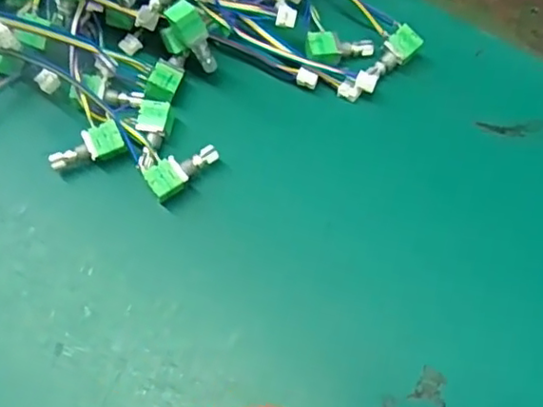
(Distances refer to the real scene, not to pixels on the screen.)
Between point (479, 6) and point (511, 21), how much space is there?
1.6 centimetres

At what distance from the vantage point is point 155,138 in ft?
0.77

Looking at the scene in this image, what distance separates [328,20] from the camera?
0.27 metres

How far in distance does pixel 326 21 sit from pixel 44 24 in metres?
0.12

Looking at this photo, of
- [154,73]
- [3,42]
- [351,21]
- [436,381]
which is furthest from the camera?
[351,21]

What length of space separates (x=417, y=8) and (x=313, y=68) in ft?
0.20

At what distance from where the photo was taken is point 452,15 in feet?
0.86

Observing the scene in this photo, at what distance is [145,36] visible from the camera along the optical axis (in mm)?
258

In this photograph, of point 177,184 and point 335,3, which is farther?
point 335,3

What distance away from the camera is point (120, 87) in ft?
0.81

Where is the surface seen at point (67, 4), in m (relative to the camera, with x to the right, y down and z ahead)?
(-0.079, -0.078, 0.238)

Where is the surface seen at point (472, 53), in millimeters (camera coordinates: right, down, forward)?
(86, -64, 253)

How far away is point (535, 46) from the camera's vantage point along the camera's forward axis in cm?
25.4

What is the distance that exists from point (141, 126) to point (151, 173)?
0.075ft

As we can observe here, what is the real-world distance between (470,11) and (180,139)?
141mm

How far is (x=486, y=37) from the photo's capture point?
0.844 feet

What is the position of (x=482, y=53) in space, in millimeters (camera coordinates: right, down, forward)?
(90, -64, 252)

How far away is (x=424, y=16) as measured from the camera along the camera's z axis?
0.860 ft

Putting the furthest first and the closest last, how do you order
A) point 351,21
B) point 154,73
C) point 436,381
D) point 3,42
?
point 351,21
point 154,73
point 3,42
point 436,381

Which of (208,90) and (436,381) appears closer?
(436,381)

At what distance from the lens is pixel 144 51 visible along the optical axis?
0.26 meters

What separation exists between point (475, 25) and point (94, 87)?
16.4 cm

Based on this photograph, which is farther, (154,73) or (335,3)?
(335,3)
